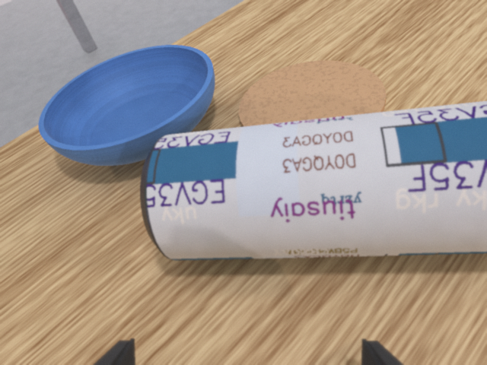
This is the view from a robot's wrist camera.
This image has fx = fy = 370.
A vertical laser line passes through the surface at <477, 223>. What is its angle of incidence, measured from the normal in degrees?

75 deg.

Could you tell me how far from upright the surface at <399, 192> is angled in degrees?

42 deg.

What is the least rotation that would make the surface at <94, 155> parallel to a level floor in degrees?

82 deg.

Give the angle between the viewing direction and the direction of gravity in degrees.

46 deg.

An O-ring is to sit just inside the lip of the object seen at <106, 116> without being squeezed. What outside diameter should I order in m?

0.10 m.

